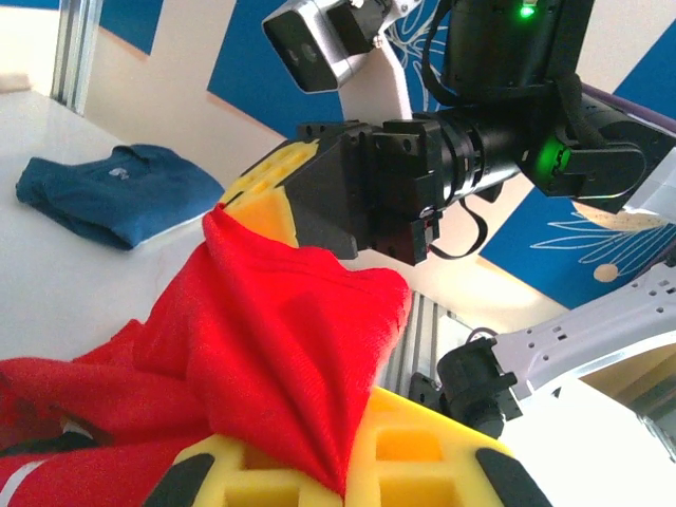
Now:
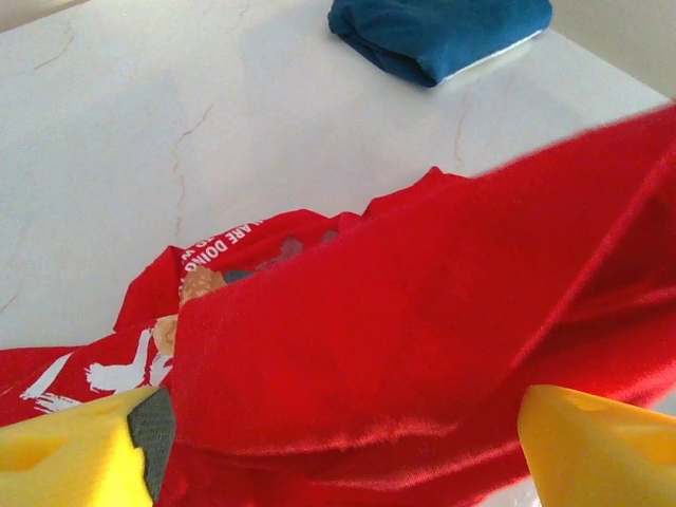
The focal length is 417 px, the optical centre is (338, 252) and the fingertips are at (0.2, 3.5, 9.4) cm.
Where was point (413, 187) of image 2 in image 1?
[112, 341]
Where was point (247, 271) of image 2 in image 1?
out of view
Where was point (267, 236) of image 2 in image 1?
out of view
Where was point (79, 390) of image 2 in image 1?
out of view
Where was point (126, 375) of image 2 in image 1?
out of view
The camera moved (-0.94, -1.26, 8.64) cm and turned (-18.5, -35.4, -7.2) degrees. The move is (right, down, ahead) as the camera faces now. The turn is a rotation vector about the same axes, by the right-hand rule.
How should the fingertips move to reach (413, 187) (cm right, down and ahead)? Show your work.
Same point in image 1: (112, 341)
Lens distortion: small, but the shift is too small to rely on once the turn is undone
Estimated depth ~ 33.9 cm
Right of the camera = (x - centre x) * depth / focal length = (413 - 338) * 33.9 / 417 = 6.1 cm
Down from the camera = (y - centre y) * depth / focal length = (187 - 252) * 33.9 / 417 = -5.3 cm
From the fingertips = (right, down, depth) - fingertips = (6.1, -5.3, 33.9) - (0.2, 3.5, 9.4) = (5.9, -8.8, 24.5) cm
Is that point where the fingertips would close? no
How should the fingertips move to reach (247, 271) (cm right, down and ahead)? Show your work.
Same point in image 1: out of view, so can't triangulate
Estimated depth ~ 28.9 cm
Right of the camera = (x - centre x) * depth / focal length = (247 - 338) * 28.9 / 417 = -6.3 cm
Down from the camera = (y - centre y) * depth / focal length = (271 - 252) * 28.9 / 417 = 1.3 cm
From the fingertips = (right, down, depth) - fingertips = (-6.3, 1.3, 28.9) - (0.2, 3.5, 9.4) = (-6.5, -2.2, 19.5) cm
Is that point where the fingertips would close? no
